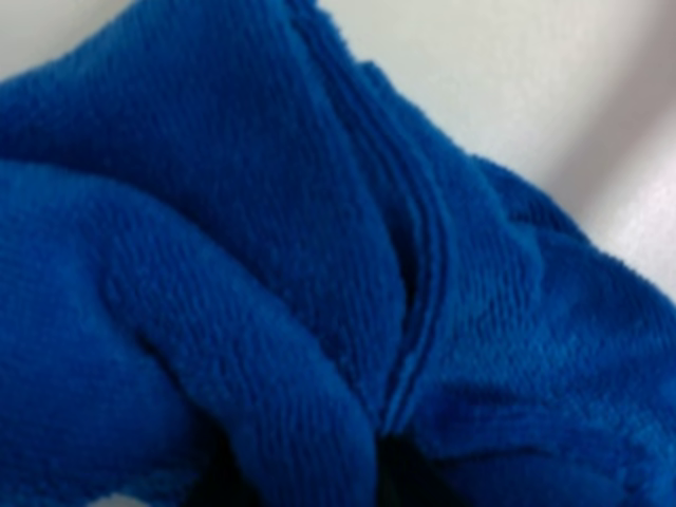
At what distance from the camera does pixel (489,91) appear? A rough figure will do.
approx. 5 inches
Please estimate how far pixel (507,20) lies from pixel (394,37). A rough figure will do.
approx. 1 inch
Quick one: depth of pixel (429,82)? A rough figure will do.
approx. 5 inches
What's the spatial distance between pixel (438,29) and pixel (672,170)? A rough figure will do.
approx. 2 inches
Could you estimate how far pixel (672,170) is from the camera? A rough figure will do.
approx. 5 inches
